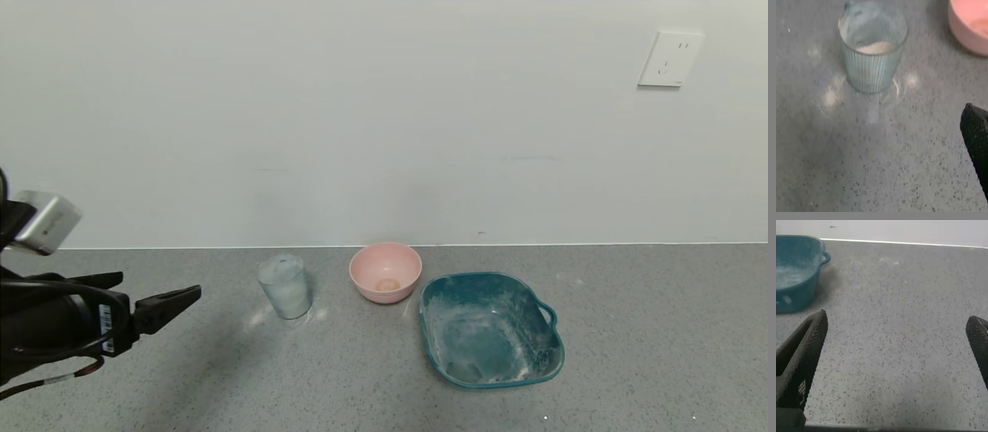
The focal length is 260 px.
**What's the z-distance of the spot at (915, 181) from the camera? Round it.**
14 inches.

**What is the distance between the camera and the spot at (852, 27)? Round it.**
14 inches.

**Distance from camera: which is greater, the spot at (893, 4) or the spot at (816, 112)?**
The spot at (893, 4).

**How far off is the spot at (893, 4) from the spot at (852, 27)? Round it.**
6 inches.

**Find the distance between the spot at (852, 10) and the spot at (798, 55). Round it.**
5 inches.

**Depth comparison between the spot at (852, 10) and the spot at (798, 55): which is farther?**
The spot at (798, 55).

